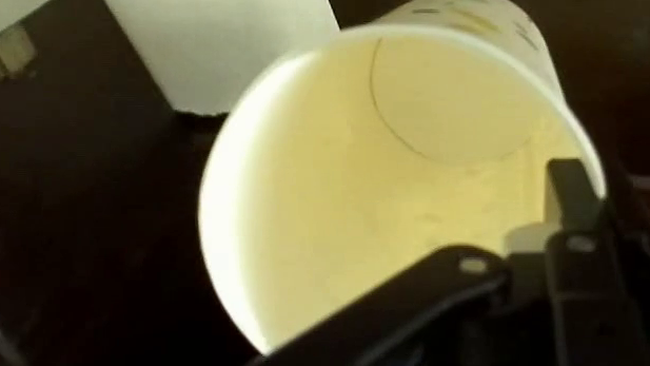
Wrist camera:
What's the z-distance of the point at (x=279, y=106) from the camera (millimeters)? 190 mm
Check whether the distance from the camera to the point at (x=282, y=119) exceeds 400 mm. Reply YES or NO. NO
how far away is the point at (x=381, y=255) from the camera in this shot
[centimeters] 22.4 cm
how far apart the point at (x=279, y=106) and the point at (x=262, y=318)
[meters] 0.050 m
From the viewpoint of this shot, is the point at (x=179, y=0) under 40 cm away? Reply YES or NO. NO
